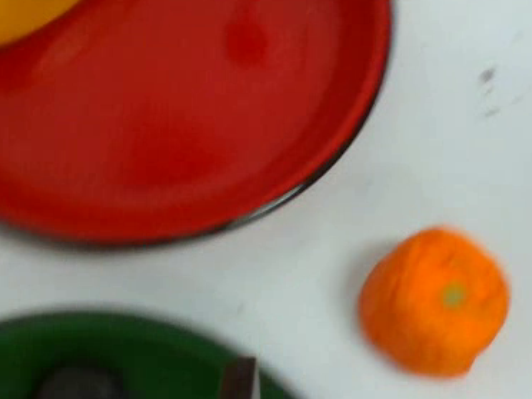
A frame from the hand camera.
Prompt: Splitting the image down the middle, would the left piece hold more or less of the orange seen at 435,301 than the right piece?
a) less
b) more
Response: a) less

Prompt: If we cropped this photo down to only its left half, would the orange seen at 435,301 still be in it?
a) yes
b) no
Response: b) no

